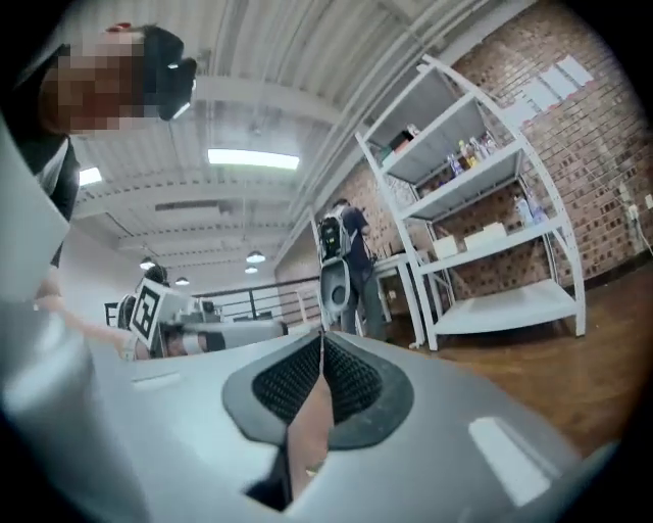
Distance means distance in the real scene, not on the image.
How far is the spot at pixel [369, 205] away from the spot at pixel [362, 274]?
Straight line: 123 cm.

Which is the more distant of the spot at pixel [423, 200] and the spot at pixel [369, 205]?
The farther one is the spot at pixel [369, 205].

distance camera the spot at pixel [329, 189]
Somewhere near 293 cm.

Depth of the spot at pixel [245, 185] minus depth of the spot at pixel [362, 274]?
By about 130 cm.

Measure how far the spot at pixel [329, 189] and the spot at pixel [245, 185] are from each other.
Approximately 163 cm.

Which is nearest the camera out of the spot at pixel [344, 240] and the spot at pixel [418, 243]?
The spot at pixel [344, 240] sits closer.

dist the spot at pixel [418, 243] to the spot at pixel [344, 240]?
~90 cm

